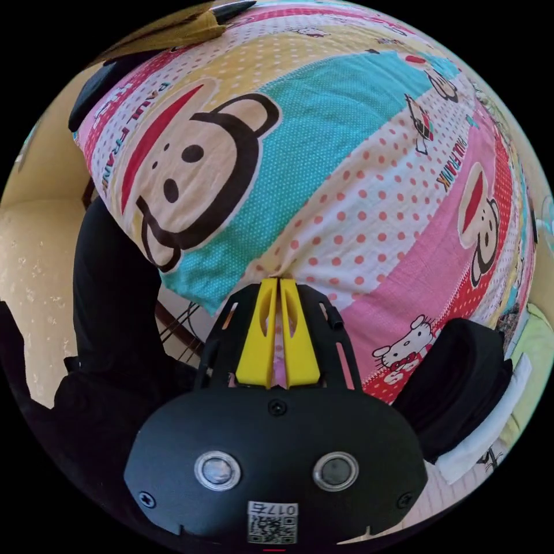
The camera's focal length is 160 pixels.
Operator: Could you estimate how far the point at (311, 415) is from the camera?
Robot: Roughly 4.2 centimeters from the viewpoint.
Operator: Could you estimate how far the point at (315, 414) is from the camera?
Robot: Roughly 4.1 centimeters from the viewpoint.
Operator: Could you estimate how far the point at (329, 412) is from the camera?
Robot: Roughly 4.2 centimeters from the viewpoint.
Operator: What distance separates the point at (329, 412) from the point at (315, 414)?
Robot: Around 0.5 centimeters.
